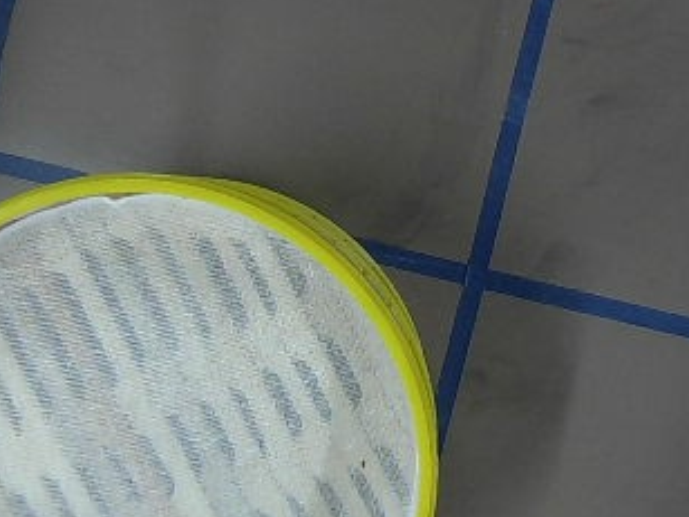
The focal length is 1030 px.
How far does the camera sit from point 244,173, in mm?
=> 495 millimeters.
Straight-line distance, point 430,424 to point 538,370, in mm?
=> 129 millimeters.
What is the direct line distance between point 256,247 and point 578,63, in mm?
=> 185 millimeters.
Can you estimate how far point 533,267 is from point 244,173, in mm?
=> 144 millimeters.
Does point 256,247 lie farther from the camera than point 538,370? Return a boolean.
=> False
